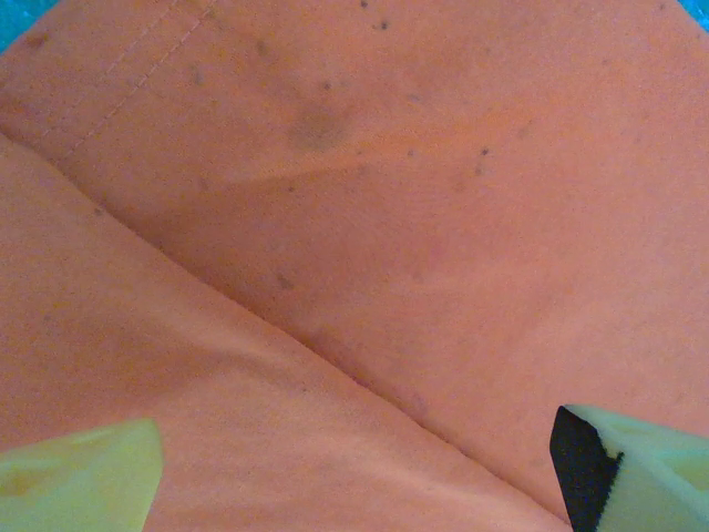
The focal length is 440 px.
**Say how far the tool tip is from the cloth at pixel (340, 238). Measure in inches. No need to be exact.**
It measures 2 in.

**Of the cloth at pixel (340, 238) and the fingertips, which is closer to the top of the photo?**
The cloth at pixel (340, 238) is nearer the top of the photo than the fingertips.

